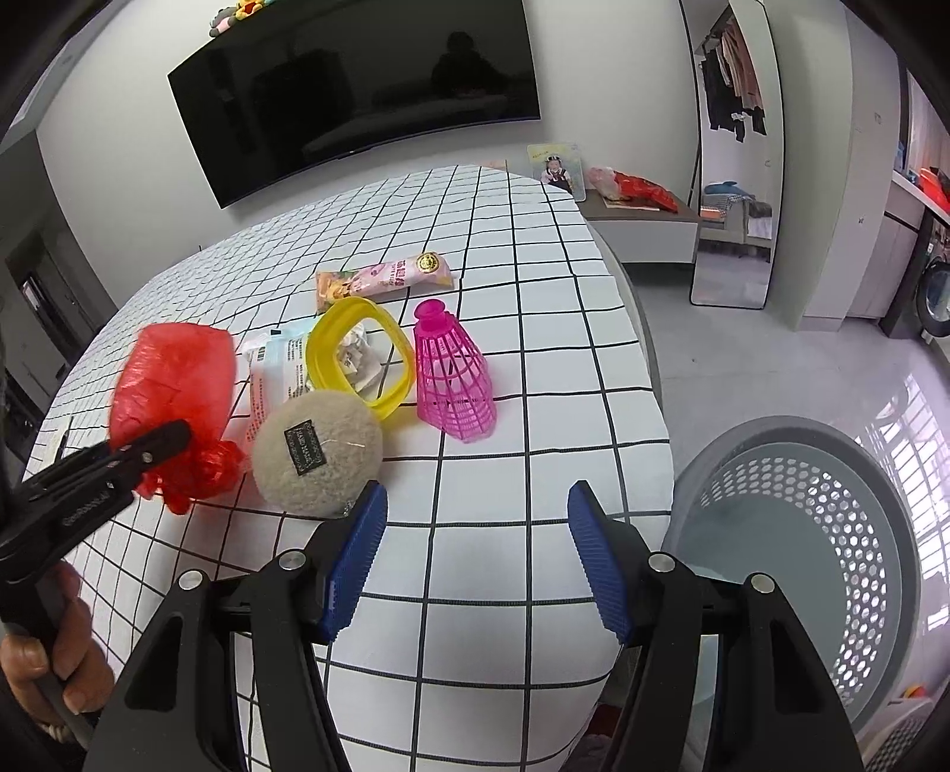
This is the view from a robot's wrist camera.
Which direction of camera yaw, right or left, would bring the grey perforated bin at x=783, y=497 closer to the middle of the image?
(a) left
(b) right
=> b
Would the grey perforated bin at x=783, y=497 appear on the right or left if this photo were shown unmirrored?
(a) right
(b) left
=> a
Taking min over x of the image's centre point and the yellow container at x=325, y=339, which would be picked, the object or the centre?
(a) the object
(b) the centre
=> a
